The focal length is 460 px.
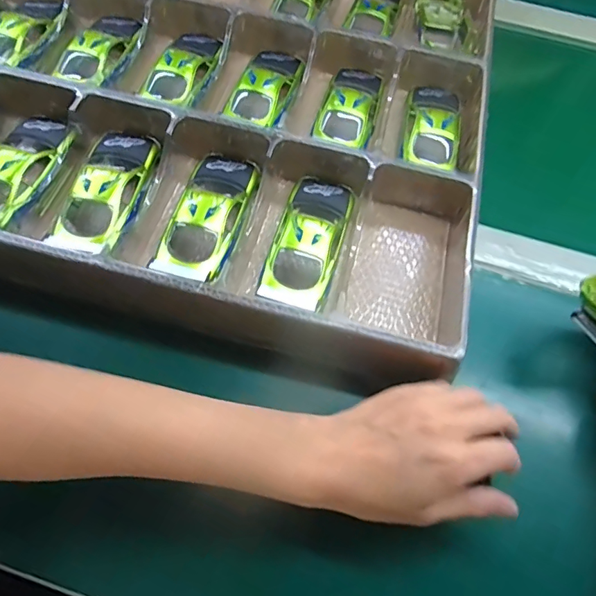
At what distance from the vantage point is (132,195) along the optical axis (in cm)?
35.3

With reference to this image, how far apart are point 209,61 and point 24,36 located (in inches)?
6.72

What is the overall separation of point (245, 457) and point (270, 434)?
1.9cm

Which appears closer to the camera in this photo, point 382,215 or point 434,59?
point 382,215

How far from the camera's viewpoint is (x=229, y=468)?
0.26 meters

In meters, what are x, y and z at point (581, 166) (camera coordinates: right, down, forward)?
(0.309, -0.143, 0.499)

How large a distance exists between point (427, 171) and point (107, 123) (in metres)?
0.27

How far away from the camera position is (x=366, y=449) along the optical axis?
0.25m

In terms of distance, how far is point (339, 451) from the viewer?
0.26m

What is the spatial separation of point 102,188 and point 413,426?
0.27m

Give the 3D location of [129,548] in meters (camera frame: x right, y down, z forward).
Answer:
(-0.126, 0.188, 0.343)

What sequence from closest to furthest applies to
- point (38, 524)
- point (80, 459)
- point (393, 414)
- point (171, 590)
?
point (80, 459) < point (393, 414) < point (38, 524) < point (171, 590)

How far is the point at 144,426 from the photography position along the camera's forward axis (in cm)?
24.6

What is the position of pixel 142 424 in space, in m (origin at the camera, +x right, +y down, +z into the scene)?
(-0.083, 0.068, 0.245)

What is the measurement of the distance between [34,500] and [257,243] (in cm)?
24.0

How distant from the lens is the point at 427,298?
1.156ft

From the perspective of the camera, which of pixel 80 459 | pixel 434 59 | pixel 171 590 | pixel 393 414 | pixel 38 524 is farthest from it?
pixel 434 59

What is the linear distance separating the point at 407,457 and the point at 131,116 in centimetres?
35.0

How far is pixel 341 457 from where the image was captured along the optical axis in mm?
255

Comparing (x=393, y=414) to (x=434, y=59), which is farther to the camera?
(x=434, y=59)

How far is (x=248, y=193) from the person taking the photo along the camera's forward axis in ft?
1.20

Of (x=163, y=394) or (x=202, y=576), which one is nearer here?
(x=163, y=394)

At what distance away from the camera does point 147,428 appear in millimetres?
246
